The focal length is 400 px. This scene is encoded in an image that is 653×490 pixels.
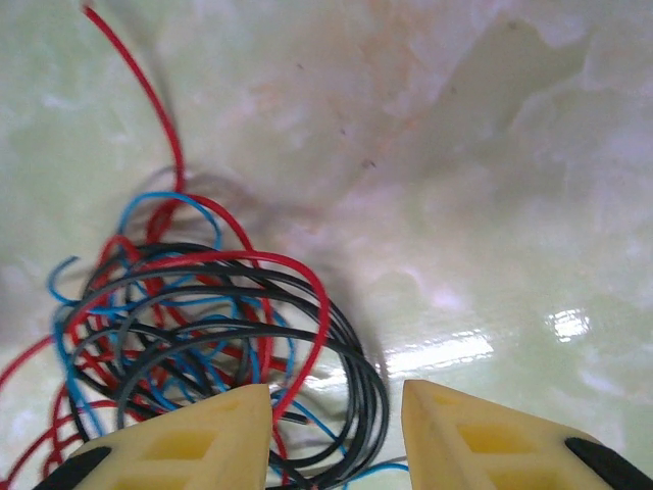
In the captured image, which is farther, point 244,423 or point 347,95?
point 347,95

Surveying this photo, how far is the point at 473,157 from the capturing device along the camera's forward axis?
135 mm

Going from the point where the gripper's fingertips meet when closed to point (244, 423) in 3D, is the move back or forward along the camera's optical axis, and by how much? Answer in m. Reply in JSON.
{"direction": "back", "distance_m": 0.021}

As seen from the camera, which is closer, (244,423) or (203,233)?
(244,423)

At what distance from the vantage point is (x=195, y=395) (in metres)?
0.169

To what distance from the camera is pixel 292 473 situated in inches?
6.18

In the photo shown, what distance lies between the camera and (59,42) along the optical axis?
0.157 metres

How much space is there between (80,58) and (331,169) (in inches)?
4.36

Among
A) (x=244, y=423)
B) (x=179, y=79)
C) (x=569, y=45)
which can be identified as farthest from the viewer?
(x=179, y=79)

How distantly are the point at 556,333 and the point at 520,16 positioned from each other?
0.107 meters

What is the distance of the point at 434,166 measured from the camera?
13.8 centimetres

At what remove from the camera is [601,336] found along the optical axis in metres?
0.139

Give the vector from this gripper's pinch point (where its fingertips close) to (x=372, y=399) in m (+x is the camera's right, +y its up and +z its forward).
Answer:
(0.015, -0.024, 0.064)

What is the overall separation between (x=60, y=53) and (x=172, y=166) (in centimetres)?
6.4

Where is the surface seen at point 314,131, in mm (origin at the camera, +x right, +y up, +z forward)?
(-5, 41, 144)

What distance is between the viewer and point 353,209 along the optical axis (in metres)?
0.147

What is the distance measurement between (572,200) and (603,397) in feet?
0.243

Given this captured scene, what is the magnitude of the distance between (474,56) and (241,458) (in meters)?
0.130

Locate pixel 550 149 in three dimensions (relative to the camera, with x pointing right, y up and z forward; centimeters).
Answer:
(7.2, 3.1, 12.9)

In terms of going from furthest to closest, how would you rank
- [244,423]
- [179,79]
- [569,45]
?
1. [179,79]
2. [569,45]
3. [244,423]

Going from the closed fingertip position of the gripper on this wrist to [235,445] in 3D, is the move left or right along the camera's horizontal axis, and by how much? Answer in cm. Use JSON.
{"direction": "left", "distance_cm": 1.7}

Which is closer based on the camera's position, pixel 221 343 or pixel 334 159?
pixel 334 159

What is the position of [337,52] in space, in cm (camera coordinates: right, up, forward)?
(0.3, 6.6, 13.6)

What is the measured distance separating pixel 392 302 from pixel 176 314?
0.091 m

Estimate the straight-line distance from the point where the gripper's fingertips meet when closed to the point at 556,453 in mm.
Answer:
47

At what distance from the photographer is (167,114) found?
0.154 m

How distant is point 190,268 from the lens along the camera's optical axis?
0.141 metres
